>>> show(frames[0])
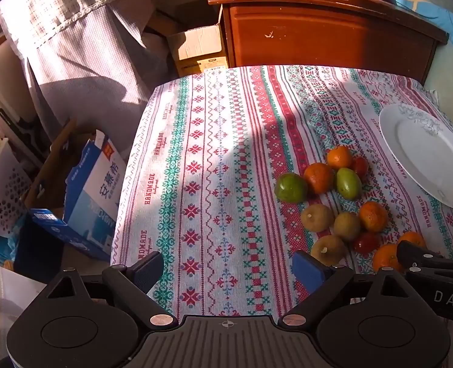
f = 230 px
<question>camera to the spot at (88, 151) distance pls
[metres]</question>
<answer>Roughly 0.403m from the viewpoint.</answer>
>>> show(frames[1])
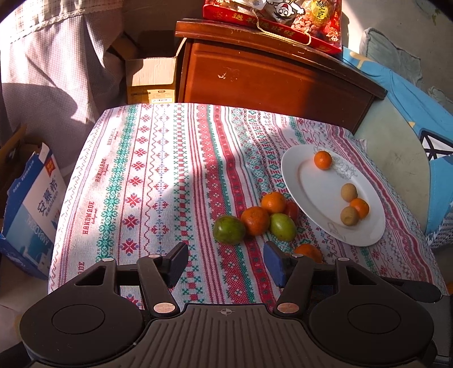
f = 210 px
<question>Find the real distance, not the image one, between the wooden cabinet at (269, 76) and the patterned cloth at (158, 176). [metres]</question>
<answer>It's about 0.285m.</answer>
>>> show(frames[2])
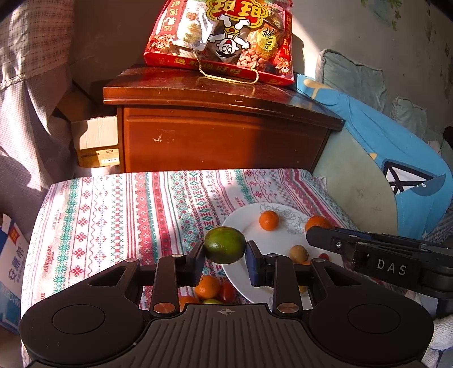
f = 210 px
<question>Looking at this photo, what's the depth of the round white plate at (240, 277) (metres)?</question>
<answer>Depth: 0.251m.</answer>
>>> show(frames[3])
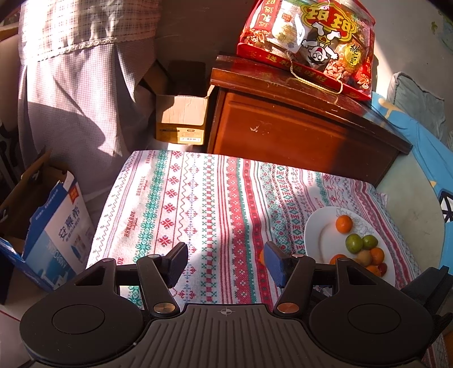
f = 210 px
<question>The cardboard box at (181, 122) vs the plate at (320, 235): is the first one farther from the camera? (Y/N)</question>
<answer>Y</answer>
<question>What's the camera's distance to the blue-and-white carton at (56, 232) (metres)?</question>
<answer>0.340m.</answer>
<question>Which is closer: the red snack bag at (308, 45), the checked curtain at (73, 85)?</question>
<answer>It looks like the checked curtain is nearer.</answer>
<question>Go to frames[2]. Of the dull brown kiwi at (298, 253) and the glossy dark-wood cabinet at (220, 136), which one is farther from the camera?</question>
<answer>Looks like the glossy dark-wood cabinet.</answer>
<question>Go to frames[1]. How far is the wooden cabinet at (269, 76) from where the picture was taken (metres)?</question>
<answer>That's 0.357m.</answer>
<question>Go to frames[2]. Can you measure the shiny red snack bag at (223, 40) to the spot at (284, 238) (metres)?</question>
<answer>Approximately 0.464m.</answer>
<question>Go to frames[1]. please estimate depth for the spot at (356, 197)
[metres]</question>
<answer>Its depth is about 0.286m.</answer>
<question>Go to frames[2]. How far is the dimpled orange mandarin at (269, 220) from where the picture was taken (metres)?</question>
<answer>About 0.323m from the camera.</answer>
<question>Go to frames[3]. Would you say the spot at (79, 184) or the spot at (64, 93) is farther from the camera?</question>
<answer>the spot at (79, 184)</answer>
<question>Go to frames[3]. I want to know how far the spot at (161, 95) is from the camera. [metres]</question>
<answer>The camera is 0.451m from the spot at (161, 95).</answer>
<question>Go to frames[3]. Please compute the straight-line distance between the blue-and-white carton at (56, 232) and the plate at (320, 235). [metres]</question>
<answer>0.517m</answer>
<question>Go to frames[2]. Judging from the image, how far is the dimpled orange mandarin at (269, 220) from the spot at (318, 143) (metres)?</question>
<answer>Looks like 0.265m.</answer>
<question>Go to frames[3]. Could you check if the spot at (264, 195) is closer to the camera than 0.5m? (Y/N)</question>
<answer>Y</answer>
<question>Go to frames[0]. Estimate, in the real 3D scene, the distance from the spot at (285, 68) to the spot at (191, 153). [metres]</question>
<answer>That's roughly 0.235m.</answer>
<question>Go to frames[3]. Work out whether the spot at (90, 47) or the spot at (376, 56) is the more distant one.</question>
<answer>I'd go with the spot at (376, 56).</answer>
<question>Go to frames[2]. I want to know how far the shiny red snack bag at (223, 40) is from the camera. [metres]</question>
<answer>It's 0.411m away.</answer>
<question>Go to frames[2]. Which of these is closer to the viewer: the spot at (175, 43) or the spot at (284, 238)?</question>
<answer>Closer: the spot at (284, 238)</answer>
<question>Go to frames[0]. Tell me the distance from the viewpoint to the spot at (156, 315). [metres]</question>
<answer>The spot at (156, 315) sits about 0.060m away.</answer>
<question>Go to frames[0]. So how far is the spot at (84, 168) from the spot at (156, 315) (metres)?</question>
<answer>I'd say 0.435m.</answer>
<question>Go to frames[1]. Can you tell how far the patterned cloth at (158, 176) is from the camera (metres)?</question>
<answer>Estimated at 0.255m.</answer>
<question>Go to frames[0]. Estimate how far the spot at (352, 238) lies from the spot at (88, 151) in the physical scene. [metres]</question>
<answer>Around 0.474m, point to point.</answer>
